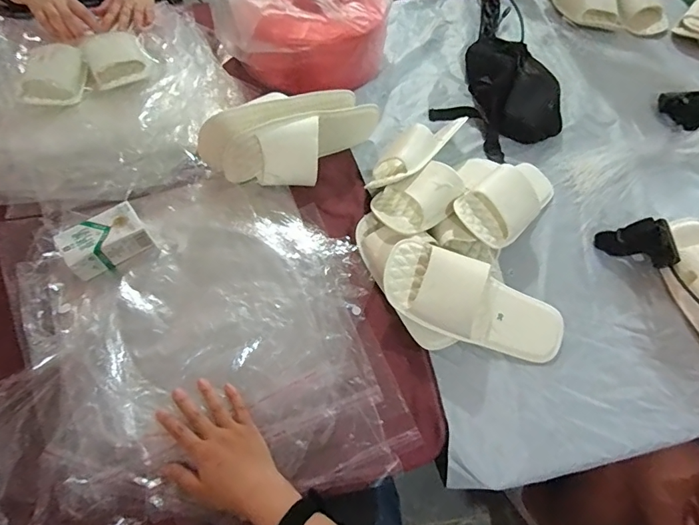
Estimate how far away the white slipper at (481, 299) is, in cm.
57.4
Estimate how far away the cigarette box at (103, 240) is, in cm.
61.0
